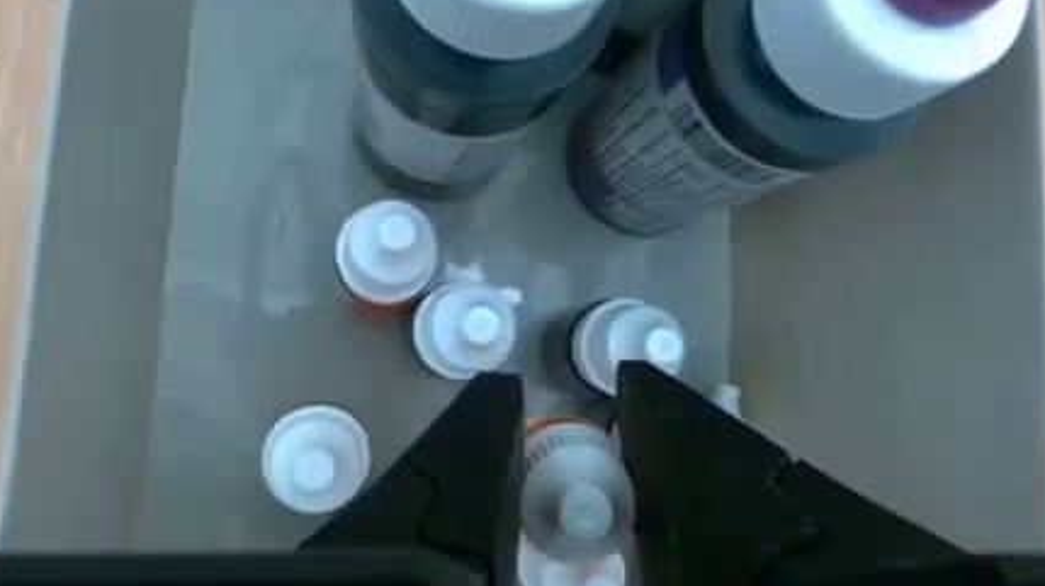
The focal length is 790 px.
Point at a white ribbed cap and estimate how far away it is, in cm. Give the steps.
Location: (465, 322)
Opposite edges: (414, 330), (513, 330)
Size in pixels = 513 - 414 = 99 px
Actual size ≈ 1.7 cm
Depth = focal length * actual size / size in pixels = 790 * 1.7 / 99 = 13.6 cm
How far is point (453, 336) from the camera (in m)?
0.132
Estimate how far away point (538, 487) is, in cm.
9.1
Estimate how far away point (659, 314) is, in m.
0.135
